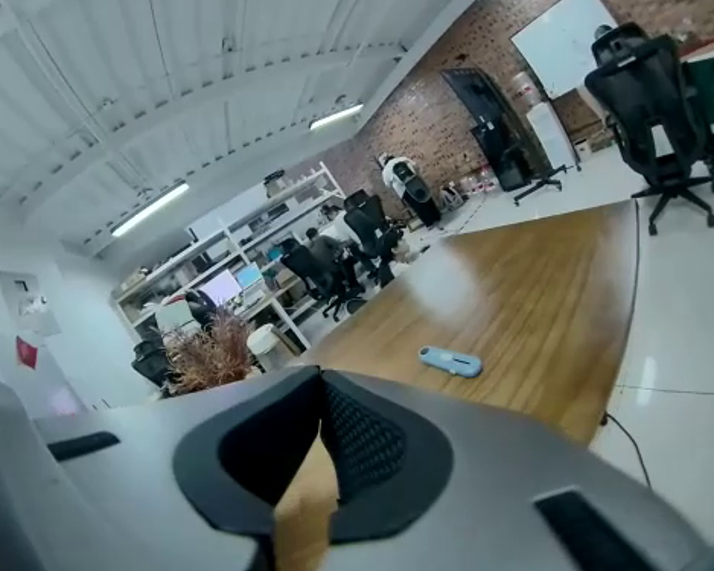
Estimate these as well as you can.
1. Point [419, 355] and point [169, 142]: which is further from the camera?
1: point [419, 355]
2: point [169, 142]
2
2. Point [521, 268] and point [325, 245]: which is further from the camera?
1: point [325, 245]
2: point [521, 268]
1
3. Point [264, 210] and point [445, 309]: which is further from the camera?
1: point [264, 210]
2: point [445, 309]
1
4. Estimate how far from the lens point [468, 105] is.
1: 173 cm
2: 99 cm
1
5. Straight-line distance, point [468, 105] to point [521, 268]?
1: 338 cm
2: 153 cm
3: 228 cm
3
